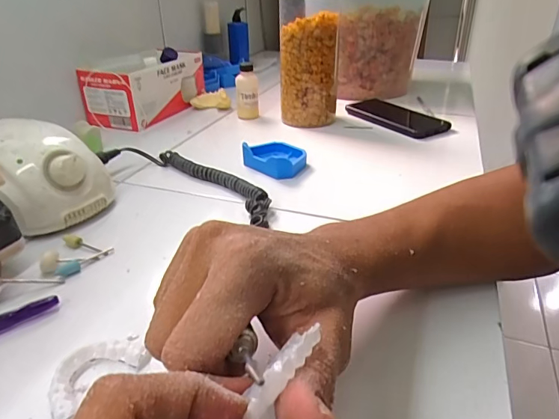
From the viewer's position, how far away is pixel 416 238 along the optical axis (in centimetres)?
27.0

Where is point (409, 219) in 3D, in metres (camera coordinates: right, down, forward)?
(0.088, 0.007, 0.283)

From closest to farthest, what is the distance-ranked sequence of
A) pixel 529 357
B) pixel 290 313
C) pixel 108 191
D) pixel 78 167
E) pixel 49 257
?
pixel 290 313, pixel 49 257, pixel 78 167, pixel 108 191, pixel 529 357

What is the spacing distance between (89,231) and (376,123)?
1.483 feet

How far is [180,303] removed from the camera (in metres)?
0.19

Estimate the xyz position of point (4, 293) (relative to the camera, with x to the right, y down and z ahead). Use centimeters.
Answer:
(-21.1, 6.5, 32.2)

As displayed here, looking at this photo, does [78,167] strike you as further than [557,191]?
Yes

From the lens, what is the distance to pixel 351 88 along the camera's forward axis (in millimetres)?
782

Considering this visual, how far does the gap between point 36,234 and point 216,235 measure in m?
0.27

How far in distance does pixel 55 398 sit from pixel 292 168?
1.088 ft

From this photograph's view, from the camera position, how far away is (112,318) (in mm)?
303

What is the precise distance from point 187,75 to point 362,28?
0.31 m

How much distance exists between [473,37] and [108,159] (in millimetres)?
1830

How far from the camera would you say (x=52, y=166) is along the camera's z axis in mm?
384

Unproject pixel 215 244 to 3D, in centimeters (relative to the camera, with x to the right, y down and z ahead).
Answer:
(-3.0, 1.6, 19.7)

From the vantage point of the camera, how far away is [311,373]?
154 mm

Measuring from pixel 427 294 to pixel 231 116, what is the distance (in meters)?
0.51

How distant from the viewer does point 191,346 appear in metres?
0.17

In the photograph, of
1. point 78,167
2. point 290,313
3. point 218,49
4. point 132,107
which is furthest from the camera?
point 218,49

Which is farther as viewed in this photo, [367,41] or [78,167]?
[367,41]

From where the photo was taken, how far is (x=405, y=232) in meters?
0.27

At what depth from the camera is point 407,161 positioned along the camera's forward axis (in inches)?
22.55

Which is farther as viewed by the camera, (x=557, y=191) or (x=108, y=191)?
(x=108, y=191)
